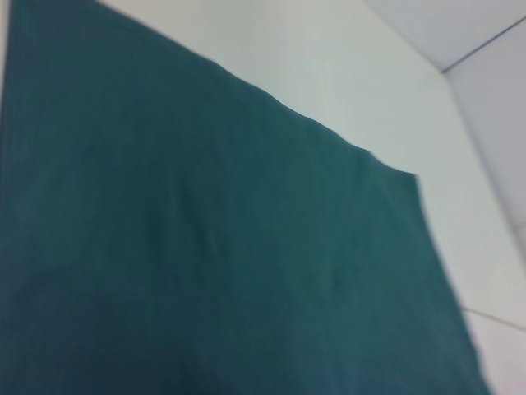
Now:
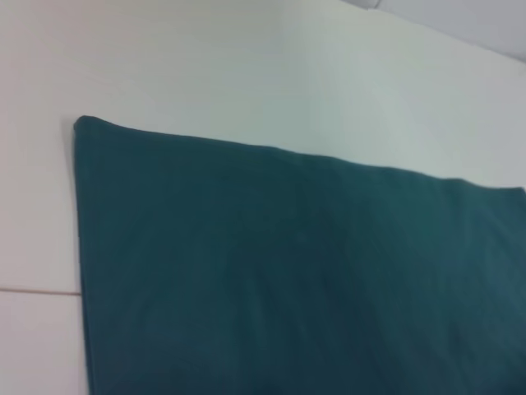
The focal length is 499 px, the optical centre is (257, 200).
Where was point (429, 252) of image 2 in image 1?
[330, 203]
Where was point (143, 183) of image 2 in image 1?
[80, 49]
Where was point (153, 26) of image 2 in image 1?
out of view
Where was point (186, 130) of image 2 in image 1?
[134, 14]
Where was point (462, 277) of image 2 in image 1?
[351, 232]
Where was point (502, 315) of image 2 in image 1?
[375, 272]
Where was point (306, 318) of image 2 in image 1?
[214, 226]
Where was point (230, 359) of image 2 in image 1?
[136, 240]
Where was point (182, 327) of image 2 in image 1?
[94, 198]
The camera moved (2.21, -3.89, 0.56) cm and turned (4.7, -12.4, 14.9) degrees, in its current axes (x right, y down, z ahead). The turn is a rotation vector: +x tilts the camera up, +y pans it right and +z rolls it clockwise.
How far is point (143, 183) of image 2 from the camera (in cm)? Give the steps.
Match in image 1: (80, 49)
Lens distortion: small
Corrected for the turn = (80, 49) rotated by (-4.7, 12.4, -14.9) degrees = (171, 133)
Disparity in y = 133 − 183 = -50 px
Pixels from centre = 133 − 200 = -67 px
Depth = (focal length × move down − pixels from centre × move ahead) ÷ disparity = (499 × (-3.89) − (-67) × 0.56) ÷ (-50) = (-1941.11 − (-37.52)) ÷ (-50) = -1903.59 ÷ (-50) = 38.1 cm
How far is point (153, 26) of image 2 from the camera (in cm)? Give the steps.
Match in image 1: out of view, so can't triangulate
Depth by eye ≈ 53.5 cm
